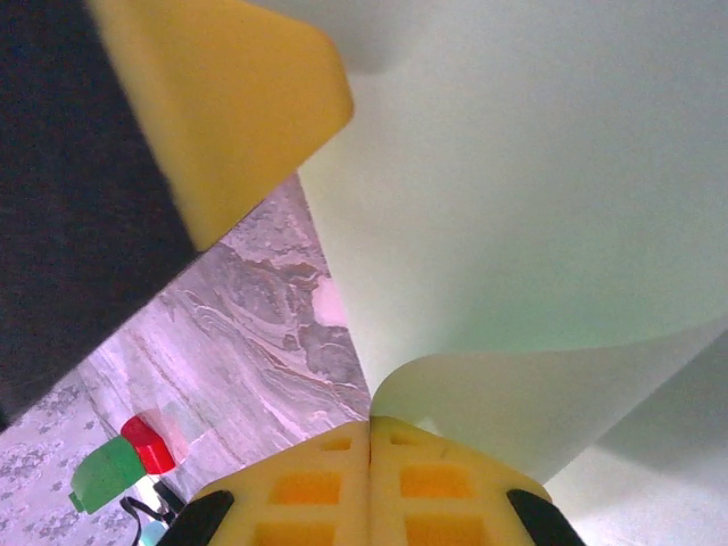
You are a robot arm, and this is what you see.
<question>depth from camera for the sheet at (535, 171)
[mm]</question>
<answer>72 mm</answer>
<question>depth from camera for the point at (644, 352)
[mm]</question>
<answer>72 mm</answer>
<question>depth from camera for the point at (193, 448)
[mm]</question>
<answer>312 mm</answer>
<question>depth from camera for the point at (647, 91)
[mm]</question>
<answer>57 mm</answer>
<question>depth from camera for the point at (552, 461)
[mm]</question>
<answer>94 mm</answer>
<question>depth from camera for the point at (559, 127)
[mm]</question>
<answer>67 mm</answer>
